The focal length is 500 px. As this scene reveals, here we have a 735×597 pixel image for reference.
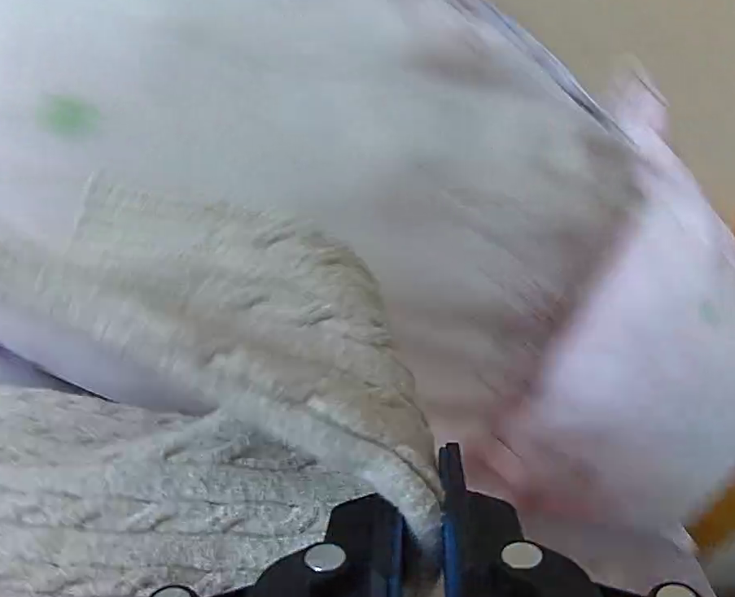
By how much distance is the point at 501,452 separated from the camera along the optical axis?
1.298 ft

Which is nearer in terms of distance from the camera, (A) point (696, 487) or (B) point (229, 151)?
(B) point (229, 151)

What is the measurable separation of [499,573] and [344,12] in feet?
0.807

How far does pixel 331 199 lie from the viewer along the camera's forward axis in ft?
0.791

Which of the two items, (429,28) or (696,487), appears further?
(696,487)

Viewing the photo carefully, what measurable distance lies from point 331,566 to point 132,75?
22.2 centimetres

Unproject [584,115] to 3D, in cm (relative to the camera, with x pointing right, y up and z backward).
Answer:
(13.1, 11.6, -27.4)

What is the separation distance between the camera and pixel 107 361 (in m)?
0.219

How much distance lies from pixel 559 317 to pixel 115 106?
0.315m

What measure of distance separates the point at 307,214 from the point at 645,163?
9.85 inches

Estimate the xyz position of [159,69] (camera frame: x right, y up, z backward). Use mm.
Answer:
(-99, 107, -202)

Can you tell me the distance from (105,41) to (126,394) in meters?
0.177

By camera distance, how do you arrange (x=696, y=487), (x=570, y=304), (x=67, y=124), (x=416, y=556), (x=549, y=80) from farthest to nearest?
(x=696, y=487)
(x=570, y=304)
(x=549, y=80)
(x=67, y=124)
(x=416, y=556)

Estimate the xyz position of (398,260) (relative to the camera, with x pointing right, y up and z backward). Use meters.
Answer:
(0.016, 0.020, -0.264)

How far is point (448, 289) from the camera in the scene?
0.284 metres

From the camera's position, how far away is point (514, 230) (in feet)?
0.952

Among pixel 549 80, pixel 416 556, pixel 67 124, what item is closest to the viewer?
pixel 416 556

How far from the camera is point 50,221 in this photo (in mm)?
200

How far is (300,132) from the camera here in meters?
0.229

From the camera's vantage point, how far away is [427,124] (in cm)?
24.8

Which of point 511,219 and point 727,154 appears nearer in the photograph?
point 511,219

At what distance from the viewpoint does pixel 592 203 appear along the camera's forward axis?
0.304 meters

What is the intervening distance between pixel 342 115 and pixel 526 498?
1.105 feet
